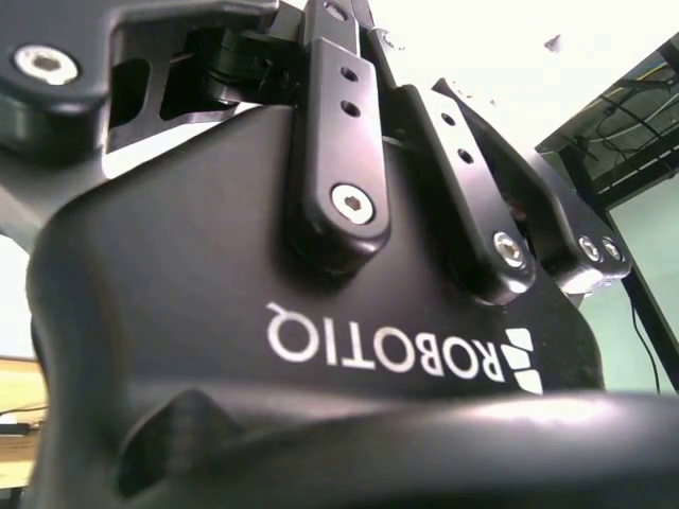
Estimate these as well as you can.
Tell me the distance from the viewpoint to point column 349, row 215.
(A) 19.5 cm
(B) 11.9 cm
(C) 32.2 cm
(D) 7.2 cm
(D)
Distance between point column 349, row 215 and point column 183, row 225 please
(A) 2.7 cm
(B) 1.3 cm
(A)
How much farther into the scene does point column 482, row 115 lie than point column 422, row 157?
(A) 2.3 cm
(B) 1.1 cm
(A)
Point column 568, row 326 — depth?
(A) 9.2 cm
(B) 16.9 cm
(A)
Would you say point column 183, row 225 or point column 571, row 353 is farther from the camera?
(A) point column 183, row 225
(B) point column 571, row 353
(B)
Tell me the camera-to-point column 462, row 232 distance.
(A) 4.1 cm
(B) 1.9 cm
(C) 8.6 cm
(C)
